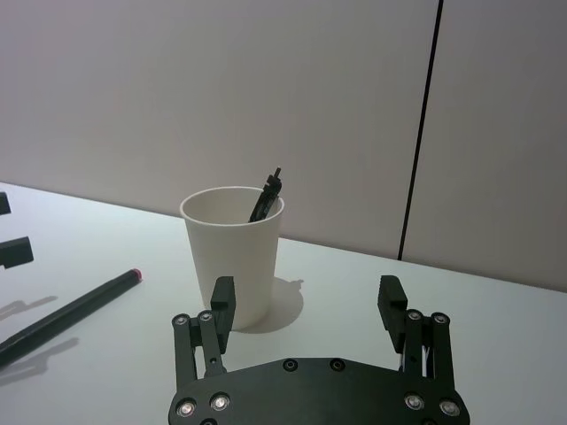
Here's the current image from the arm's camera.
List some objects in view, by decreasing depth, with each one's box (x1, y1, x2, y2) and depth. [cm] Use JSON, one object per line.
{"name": "black pen", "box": [249, 167, 282, 222], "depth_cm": 31.2}
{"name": "black pen", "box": [0, 269, 142, 369], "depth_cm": 29.1}
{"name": "white paper cup", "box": [180, 187, 284, 329], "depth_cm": 26.6}

